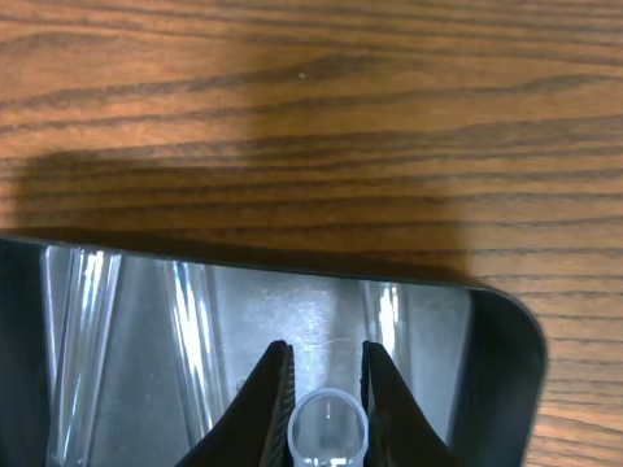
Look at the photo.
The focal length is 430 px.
- Measure the straight-line distance from the spot at (464, 88) to the tray floor near (146, 357). Answer in centimeters.
= 15.9
- Measure the straight-line distance from the spot at (240, 275) to the spot at (105, 321). Answer in centimeters.
= 5.9
- Measure the straight-line distance from the spot at (379, 57) to the spot at (356, 165). Answer in centimeters.
= 3.7
